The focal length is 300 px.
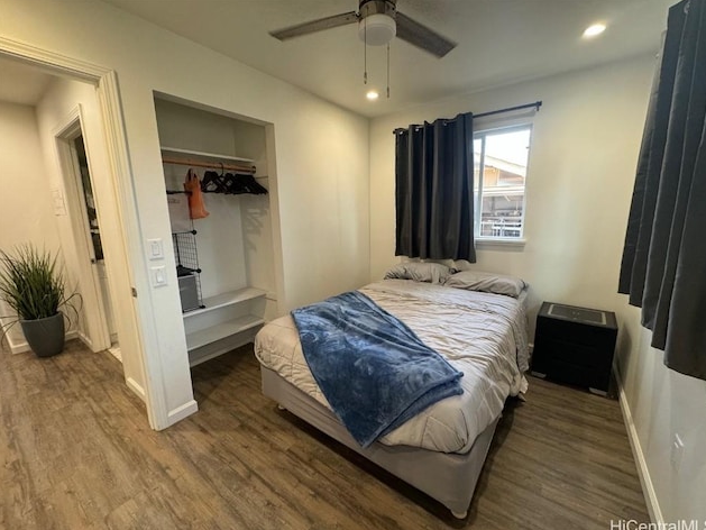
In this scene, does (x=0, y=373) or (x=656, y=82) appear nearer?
(x=656, y=82)

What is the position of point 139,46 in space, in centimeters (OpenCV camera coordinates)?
(-130, -133, 180)

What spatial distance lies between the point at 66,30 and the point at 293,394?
239 cm

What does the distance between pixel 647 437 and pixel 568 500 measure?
23.0 inches

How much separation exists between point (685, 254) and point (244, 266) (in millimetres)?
3296

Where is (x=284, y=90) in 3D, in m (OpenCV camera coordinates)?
(-0.62, -1.58, 2.67)

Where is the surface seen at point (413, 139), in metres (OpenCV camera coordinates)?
(0.67, -1.38, 3.25)

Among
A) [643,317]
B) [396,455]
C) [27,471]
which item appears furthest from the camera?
[27,471]

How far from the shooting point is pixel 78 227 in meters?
2.99

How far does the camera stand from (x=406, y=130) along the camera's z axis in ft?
10.8

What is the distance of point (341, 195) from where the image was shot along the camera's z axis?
3.45 meters

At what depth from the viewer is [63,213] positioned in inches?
121

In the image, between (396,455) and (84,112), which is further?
(84,112)

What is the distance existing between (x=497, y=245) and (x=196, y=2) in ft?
9.98

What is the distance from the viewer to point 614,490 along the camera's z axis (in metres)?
1.57

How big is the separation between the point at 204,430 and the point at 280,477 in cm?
72

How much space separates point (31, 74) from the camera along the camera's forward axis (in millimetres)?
2405

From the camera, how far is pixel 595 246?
8.48 feet

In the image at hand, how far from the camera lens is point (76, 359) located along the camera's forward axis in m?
3.06

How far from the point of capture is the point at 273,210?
2799mm

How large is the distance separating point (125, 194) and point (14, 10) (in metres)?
0.90

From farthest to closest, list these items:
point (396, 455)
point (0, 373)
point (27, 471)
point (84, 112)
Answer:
1. point (0, 373)
2. point (84, 112)
3. point (27, 471)
4. point (396, 455)
